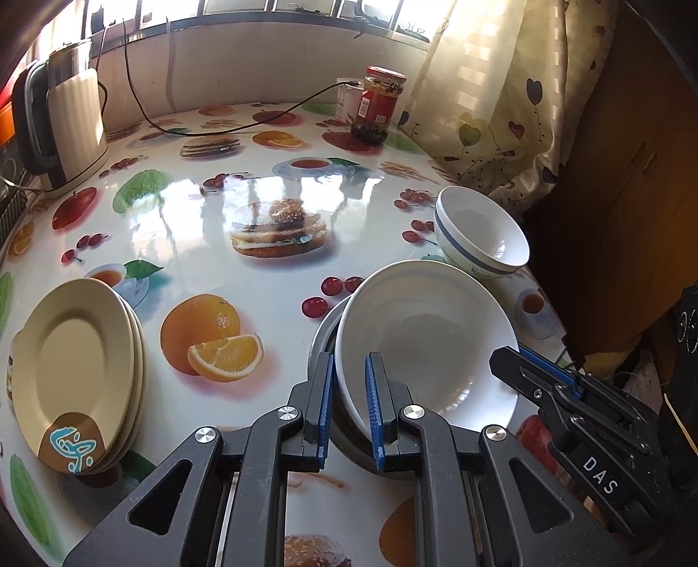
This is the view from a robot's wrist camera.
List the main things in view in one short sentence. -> There are white bowls, a stack of beige plates, a kettle, a jar, a black cable, a curtain and gripper jaws.
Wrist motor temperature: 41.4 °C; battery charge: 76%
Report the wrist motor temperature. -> 41.4 °C
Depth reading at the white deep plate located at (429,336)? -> 15.8cm
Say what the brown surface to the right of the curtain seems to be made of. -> Wood
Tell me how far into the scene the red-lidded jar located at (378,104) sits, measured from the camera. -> 34.5cm
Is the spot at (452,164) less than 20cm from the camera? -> No
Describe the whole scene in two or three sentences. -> A table with a glossy, food-printed covering stands by a window, with dishes, a kettle and a jar on it. Dark gripper jaws reach in from the bottom of the view, next to a large white bowl. A patterned curtain hangs at the back right, beside a brown wooden surface.
